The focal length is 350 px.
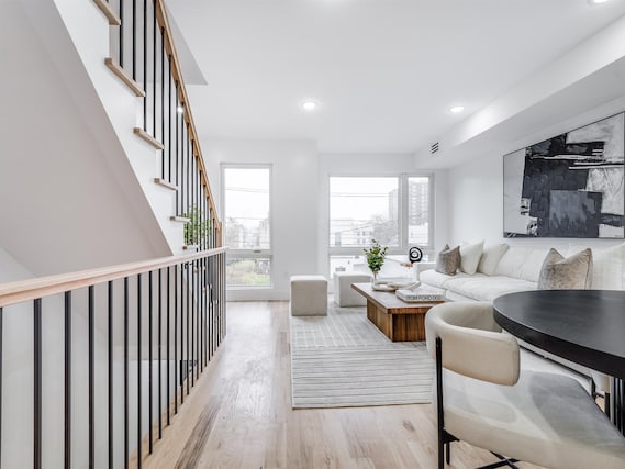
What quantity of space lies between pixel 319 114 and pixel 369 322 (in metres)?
2.47

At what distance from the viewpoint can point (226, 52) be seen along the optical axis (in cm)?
273

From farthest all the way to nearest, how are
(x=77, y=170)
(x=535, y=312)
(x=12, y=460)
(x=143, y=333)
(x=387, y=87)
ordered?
(x=387, y=87) → (x=143, y=333) → (x=12, y=460) → (x=77, y=170) → (x=535, y=312)

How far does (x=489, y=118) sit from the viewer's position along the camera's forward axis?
3868 millimetres

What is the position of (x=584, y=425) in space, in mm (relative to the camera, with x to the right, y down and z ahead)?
(735, 517, 957)

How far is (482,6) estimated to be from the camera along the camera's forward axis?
2214 mm

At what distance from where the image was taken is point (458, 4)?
221 centimetres

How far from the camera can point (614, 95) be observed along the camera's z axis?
9.80ft

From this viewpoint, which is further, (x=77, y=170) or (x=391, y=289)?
(x=391, y=289)

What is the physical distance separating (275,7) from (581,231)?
341 centimetres

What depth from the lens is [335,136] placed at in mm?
5106

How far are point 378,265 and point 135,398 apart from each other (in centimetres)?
283

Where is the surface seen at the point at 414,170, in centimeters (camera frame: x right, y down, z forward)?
(183, -115, 631)

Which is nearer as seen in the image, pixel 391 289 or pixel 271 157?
pixel 391 289

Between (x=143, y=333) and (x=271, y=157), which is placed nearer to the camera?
(x=143, y=333)

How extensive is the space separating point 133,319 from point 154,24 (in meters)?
1.94

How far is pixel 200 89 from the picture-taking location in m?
3.44

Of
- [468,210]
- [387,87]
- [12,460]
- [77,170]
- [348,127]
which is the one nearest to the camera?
[77,170]

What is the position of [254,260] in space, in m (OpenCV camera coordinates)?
(-0.91, 0.41, 5.41)

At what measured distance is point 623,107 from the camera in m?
3.04

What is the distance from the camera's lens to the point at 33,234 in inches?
78.1

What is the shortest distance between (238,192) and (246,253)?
0.95 metres

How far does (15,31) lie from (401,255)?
5.84m
